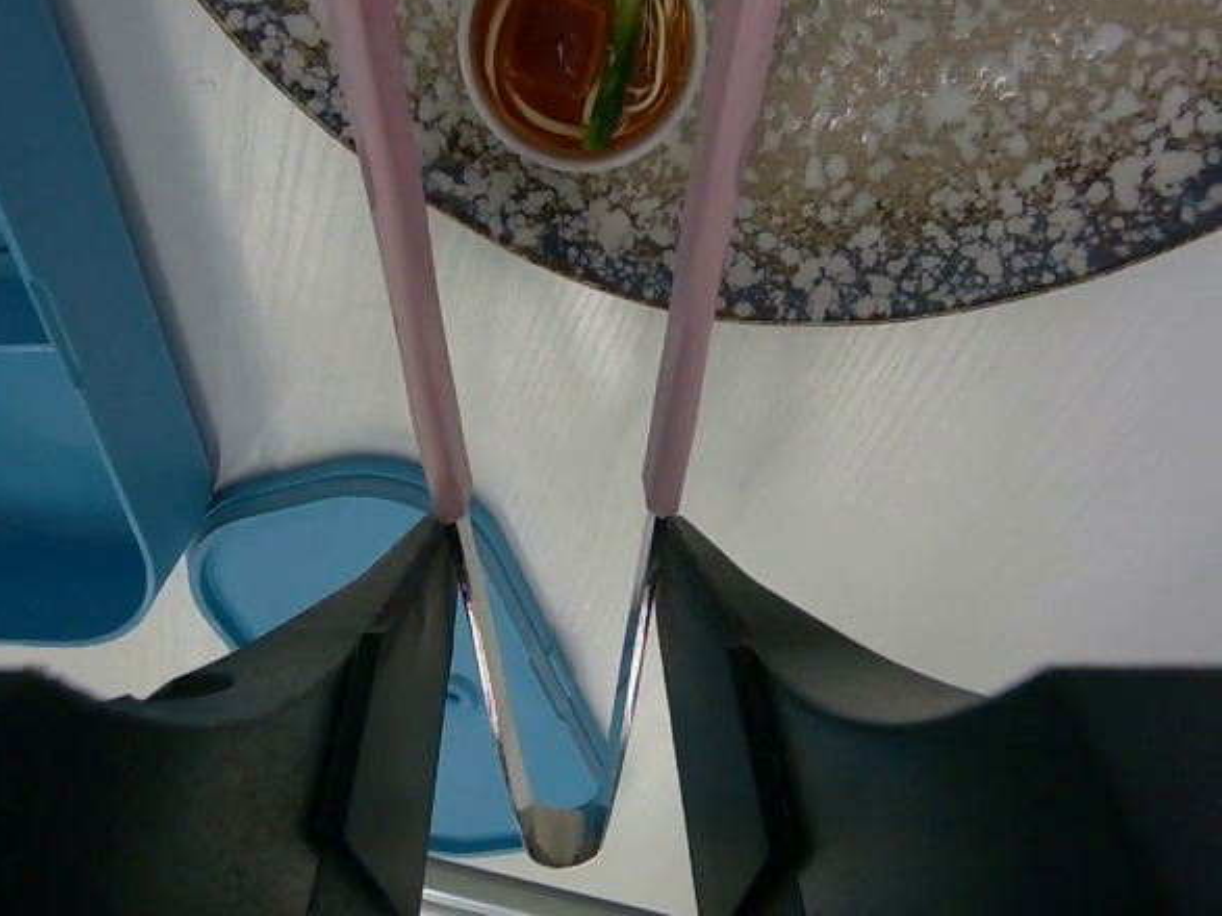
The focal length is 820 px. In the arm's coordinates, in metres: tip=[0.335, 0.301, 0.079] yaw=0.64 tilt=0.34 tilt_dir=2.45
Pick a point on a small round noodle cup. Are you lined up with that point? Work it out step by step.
Small round noodle cup: pixel (581, 44)
Where the gripper would land: (579, 361)
Error right in the picture: about 0.002 m
Error up in the picture: about 0.077 m
Picture right, in the arm's axes = (cos(yaw), sin(yaw)) = (cos(0.64), sin(0.64)) = (0.802, 0.597)
Picture up, in the arm's axes = (-sin(yaw), cos(yaw)) = (-0.597, 0.802)
Move = error right * picture right + error up * picture up = 0.002 * (0.802, 0.597) + 0.077 * (-0.597, 0.802) = (-0.044, 0.063) m
Target = tip + move = (0.335, 0.301) + (-0.044, 0.063) = (0.291, 0.364) m
Distance to move = sqrt((-0.044)^2 + 0.063^2) = 0.077 m
Lined up (within 0.02 m)? 0.077 >= 0.02, so no
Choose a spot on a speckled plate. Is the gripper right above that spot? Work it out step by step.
Speckled plate: pixel (973, 146)
Where the gripper would land: (579, 361)
Error right in the picture: about 0.080 m
Error up in the picture: about 0.056 m
Picture right, in the arm's axes = (cos(yaw), sin(yaw)) = (cos(0.64), sin(0.64)) = (0.802, 0.597)
Picture up, in the arm's axes = (-sin(yaw), cos(yaw)) = (-0.597, 0.802)
Move = error right * picture right + error up * picture up = 0.080 * (0.802, 0.597) + 0.056 * (-0.597, 0.802) = (0.031, 0.093) m
Target = tip + move = (0.335, 0.301) + (0.031, 0.093) = (0.366, 0.394) m
Distance to move = sqrt(0.031^2 + 0.093^2) = 0.098 m
Lined up (within 0.02 m)? 0.098 >= 0.02, so no
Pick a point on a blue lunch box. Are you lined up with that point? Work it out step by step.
Blue lunch box: pixel (17, 440)
Where the gripper would land: (579, 361)
Error right in the picture: about -0.161 m
Error up in the picture: about -0.027 m
Picture right, in the arm's axes = (cos(yaw), sin(yaw)) = (cos(0.64), sin(0.64)) = (0.802, 0.597)
Picture up, in the arm's axes = (-sin(yaw), cos(yaw)) = (-0.597, 0.802)
Move = error right * picture right + error up * picture up = -0.161 * (0.802, 0.597) + (-0.027) * (-0.597, 0.802) = (-0.113, -0.118) m
Target = tip + move = (0.335, 0.301) + (-0.113, -0.118) = (0.222, 0.183) m
Distance to move = sqrt((-0.113)^2 + (-0.118)^2) = 0.163 m
Lined up (within 0.02 m)? 0.163 >= 0.02, so no
